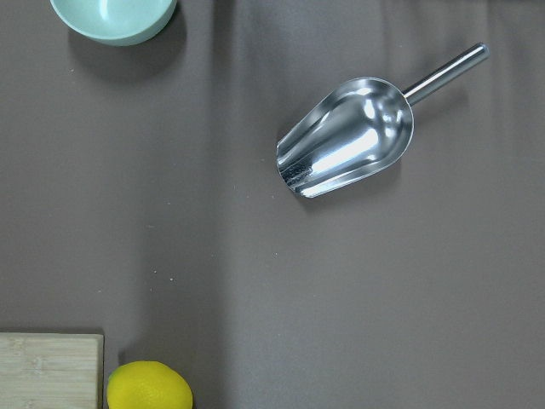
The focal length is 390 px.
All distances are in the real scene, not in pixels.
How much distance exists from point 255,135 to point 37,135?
24.7 centimetres

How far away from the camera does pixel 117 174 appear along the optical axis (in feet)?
1.445

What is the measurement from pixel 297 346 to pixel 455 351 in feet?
0.560

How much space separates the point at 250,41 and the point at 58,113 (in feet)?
0.765

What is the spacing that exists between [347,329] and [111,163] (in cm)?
31.9

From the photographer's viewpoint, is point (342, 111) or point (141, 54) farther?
point (141, 54)

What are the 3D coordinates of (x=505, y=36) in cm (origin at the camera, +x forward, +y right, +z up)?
(45.0, 26.6, 19.2)

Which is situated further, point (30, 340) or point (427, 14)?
point (427, 14)

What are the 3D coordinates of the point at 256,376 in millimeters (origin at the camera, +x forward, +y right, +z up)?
(425, -18, -187)

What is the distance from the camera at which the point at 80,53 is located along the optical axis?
0.450m

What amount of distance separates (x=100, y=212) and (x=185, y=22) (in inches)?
9.31

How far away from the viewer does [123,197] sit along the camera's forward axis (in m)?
0.439

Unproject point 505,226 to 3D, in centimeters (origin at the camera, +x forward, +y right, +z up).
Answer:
(43.5, 25.6, -2.5)

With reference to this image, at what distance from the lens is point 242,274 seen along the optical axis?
17.02 inches

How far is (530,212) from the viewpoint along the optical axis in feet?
1.430

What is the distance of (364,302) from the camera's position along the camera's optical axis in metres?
0.430

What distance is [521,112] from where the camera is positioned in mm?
443

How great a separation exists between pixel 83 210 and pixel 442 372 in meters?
0.431

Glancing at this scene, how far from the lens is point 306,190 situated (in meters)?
0.429

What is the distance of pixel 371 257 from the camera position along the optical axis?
0.433 m
